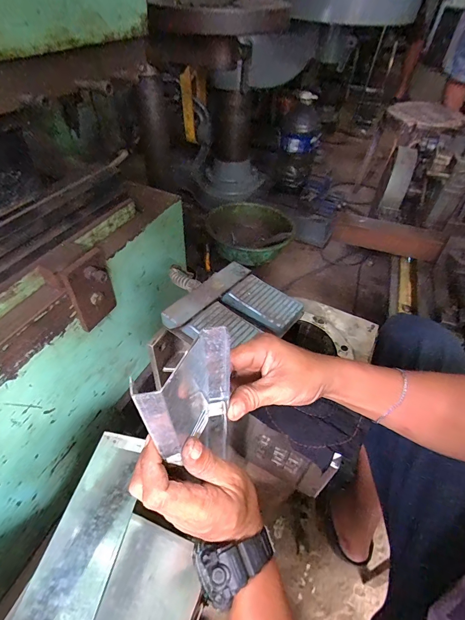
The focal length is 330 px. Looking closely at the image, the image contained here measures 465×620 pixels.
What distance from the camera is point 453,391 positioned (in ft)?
1.124

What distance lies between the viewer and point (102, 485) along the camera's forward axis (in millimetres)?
565

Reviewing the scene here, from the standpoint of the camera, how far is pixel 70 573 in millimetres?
482

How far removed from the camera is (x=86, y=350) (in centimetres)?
58.7

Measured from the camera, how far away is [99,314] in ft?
1.877

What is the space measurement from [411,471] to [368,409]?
19.2 centimetres

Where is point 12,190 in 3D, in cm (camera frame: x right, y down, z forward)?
(-29.3, -15.9, 43.5)

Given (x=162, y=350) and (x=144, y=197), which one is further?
(x=144, y=197)

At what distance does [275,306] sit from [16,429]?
438mm

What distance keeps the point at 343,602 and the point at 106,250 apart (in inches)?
32.20

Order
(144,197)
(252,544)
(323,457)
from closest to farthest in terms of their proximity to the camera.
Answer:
1. (252,544)
2. (323,457)
3. (144,197)

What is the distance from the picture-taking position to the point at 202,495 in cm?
26.9

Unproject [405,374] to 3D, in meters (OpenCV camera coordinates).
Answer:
(0.189, 0.070, 0.358)

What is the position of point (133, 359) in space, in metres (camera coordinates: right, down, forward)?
(-0.221, 0.110, 0.733)

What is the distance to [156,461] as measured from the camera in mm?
260

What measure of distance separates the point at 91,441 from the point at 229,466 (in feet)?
1.660

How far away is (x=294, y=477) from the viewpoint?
0.458 meters

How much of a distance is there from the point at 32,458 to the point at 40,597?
193 millimetres

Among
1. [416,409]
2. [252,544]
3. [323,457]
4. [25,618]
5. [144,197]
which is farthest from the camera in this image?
[144,197]

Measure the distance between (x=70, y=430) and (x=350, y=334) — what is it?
541 mm

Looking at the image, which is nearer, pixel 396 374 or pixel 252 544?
pixel 252 544

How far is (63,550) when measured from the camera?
494 millimetres

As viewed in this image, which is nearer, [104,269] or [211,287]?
[211,287]
